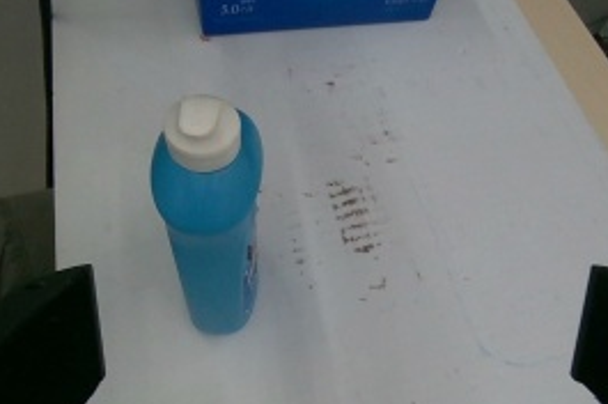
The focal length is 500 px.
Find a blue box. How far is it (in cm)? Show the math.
Pixel: (246, 5)
Edges: (200, 6), (432, 6)
Size in pixels = 432 − 200 = 232 px
Real size ≈ 24.2 cm
Distance = focal length × real size ÷ size in pixels = 500 × 24.2 ÷ 232 = 52.2 cm
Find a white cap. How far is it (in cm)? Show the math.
Pixel: (200, 127)
Edges: (201, 95), (201, 171)
Size in pixels = 171 − 95 = 76 px
Real size ≈ 3.1 cm
Distance = focal length × real size ÷ size in pixels = 500 × 3.1 ÷ 76 = 20.4 cm
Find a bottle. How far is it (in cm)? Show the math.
Pixel: (205, 180)
Edges: (161, 214), (255, 214)
Size in pixels = 255 − 161 = 94 px
Real size ≈ 4.4 cm
Distance = focal length × real size ÷ size in pixels = 500 × 4.4 ÷ 94 = 23.4 cm
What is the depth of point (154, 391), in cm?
34.5
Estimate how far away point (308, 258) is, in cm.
39.9
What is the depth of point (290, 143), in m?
0.449
